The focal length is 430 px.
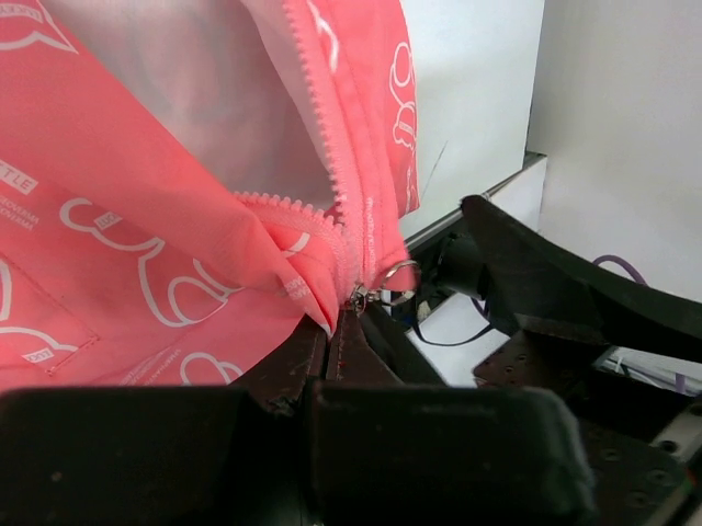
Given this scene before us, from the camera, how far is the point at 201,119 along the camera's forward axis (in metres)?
0.247

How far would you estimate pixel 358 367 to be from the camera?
9.1 cm

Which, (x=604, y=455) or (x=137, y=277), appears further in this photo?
(x=137, y=277)

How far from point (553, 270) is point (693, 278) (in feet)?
1.866

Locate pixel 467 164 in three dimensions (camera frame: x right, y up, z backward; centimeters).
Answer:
(13.7, 12.0, -50.3)

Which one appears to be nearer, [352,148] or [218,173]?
[352,148]

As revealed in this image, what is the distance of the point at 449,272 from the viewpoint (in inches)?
19.31

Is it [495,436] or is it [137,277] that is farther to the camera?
[137,277]

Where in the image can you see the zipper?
[329, 164]

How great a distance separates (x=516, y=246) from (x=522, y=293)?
2.8 centimetres

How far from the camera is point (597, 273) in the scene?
0.182 m

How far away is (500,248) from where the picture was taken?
0.208 meters

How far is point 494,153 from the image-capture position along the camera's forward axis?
0.547 meters

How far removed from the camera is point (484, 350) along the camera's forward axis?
74.8cm

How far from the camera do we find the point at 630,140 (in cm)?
58.9

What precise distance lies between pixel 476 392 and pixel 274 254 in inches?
3.74

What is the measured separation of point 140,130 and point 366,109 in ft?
0.236

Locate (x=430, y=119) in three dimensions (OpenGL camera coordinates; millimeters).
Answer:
(77, 143, -418)
